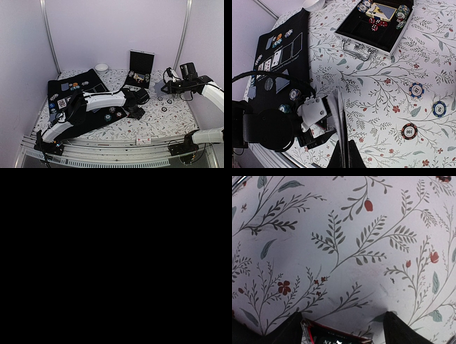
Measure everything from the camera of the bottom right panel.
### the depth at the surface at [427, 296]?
93 mm.

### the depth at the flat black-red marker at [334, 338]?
93 mm.

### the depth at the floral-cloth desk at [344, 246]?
93 mm.

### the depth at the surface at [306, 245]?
94 mm.

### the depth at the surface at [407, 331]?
59 mm.

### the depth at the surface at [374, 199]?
92 mm.

